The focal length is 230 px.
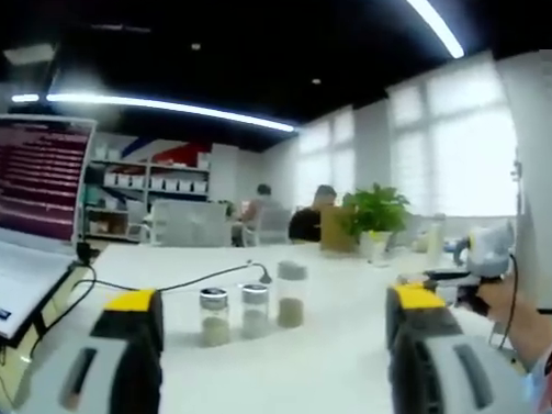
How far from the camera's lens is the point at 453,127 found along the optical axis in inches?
74.49

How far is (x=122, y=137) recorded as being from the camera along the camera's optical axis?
14.283 ft

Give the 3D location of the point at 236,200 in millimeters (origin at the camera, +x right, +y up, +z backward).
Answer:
(-952, 155, -5473)

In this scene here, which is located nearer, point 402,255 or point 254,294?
point 254,294

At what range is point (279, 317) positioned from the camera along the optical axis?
0.414m

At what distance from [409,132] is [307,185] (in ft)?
7.239

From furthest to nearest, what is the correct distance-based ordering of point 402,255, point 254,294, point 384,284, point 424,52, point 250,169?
point 250,169 > point 424,52 > point 402,255 > point 384,284 > point 254,294

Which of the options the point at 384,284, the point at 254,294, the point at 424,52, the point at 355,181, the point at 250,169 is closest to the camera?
the point at 254,294

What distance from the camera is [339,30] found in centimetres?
188.7

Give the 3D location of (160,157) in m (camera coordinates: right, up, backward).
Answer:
(-2.688, 1.113, -4.772)

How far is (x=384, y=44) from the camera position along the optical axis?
1.976 m

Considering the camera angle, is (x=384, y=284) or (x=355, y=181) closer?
(x=384, y=284)

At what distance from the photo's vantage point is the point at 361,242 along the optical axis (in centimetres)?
110.3

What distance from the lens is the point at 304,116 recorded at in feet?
13.860

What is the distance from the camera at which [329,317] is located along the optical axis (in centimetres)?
44.4

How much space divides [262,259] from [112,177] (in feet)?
15.702

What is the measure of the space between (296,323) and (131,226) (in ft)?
10.670

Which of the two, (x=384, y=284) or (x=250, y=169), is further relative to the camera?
(x=250, y=169)

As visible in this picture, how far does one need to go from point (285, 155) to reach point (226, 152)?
5.037 feet

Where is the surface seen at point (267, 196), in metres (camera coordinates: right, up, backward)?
(-0.126, 0.157, -3.288)

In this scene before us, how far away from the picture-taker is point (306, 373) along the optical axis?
25.7 cm

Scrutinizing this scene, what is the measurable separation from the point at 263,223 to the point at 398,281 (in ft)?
8.317

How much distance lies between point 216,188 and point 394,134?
13.139ft
